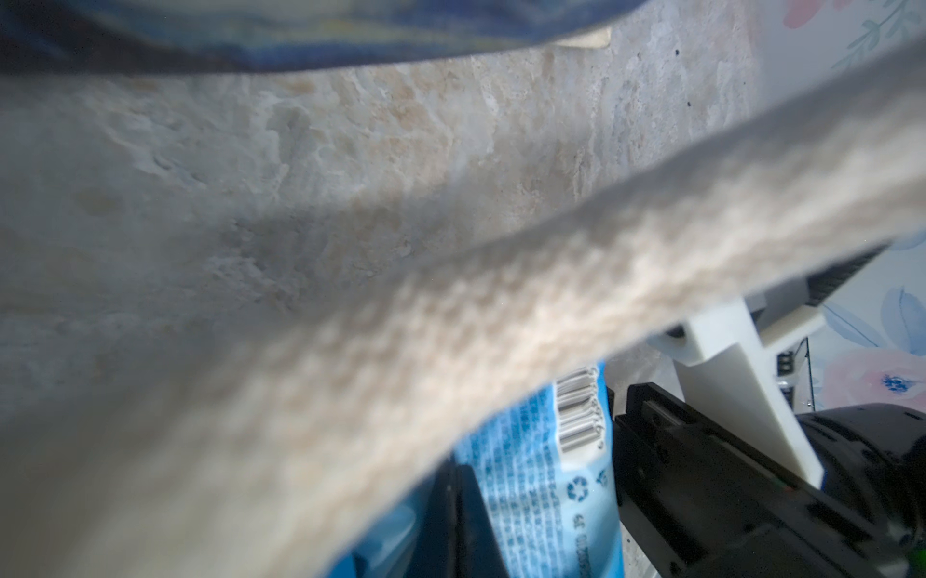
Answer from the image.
The white barcode lies to the gripper's right.
In the eye-in-hand camera, the up/down gap between the gripper's aim and the white barcode is 0.7 cm up.
For the fingertips to be even with the white barcode, the arm must advance 1.5 cm.
